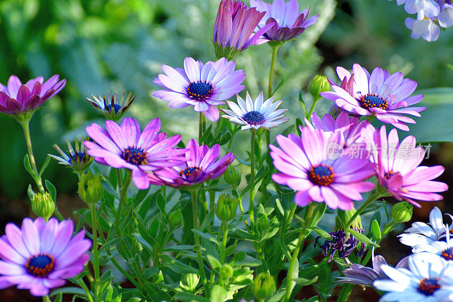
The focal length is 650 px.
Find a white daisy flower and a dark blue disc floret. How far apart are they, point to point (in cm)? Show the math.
White daisy flower: at (255, 113), depth ~ 39.6 cm
Dark blue disc floret: at (373, 102), depth ~ 37.4 cm
Gap in the image plane ~ 6.7 cm
Depth gap = 39.6 - 37.4 = 2.2 cm
Straight-line distance = sqrt(gap in the image plane**2 + depth gap**2) = sqrt(6.7**2 + 2.2**2) = 7.1 cm
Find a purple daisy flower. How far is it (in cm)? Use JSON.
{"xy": [377, 95], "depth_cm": 39.0}
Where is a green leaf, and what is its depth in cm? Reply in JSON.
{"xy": [176, 265], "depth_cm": 35.9}
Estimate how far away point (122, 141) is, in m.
0.35
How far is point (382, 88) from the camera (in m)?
0.39
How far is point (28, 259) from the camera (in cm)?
31.4
